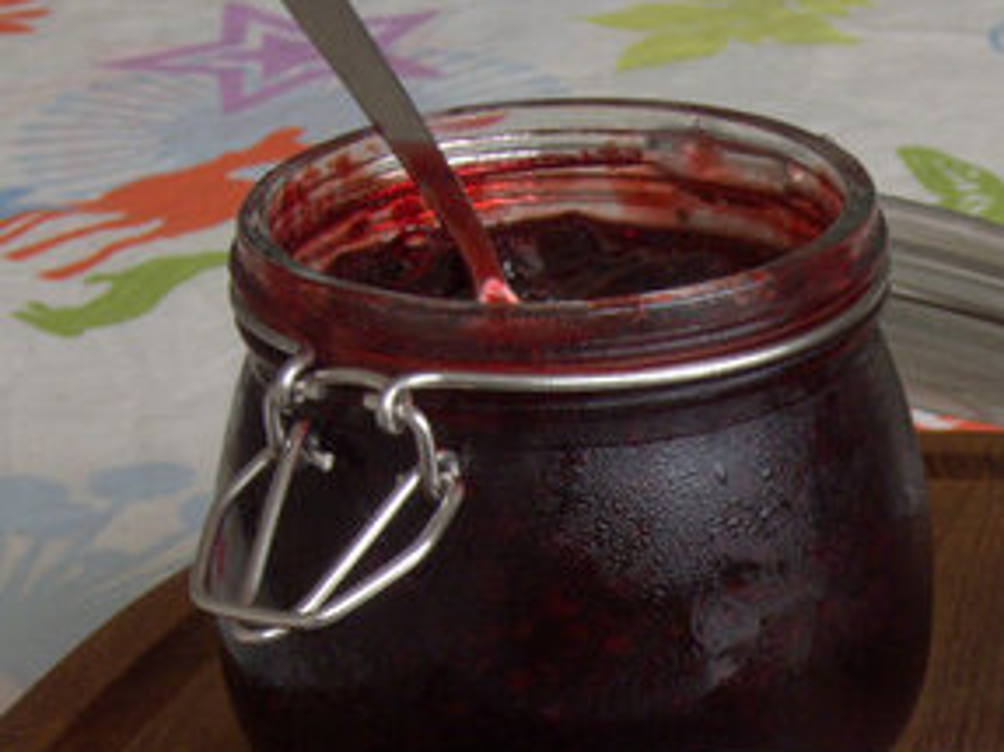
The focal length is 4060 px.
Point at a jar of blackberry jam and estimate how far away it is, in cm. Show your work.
Pixel: (564, 459)
Edge pixels: (201, 599), (879, 341)
Size in the image = √((879 − 201)² + (599 − 341)²) = 725 px
Actual size ≈ 9.4 cm
Depth = focal length × actual size ÷ size in the image = 4060 × 9.4 ÷ 725 = 52.6 cm
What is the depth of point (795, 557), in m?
0.53
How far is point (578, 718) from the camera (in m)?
0.53
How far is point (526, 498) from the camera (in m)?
0.51
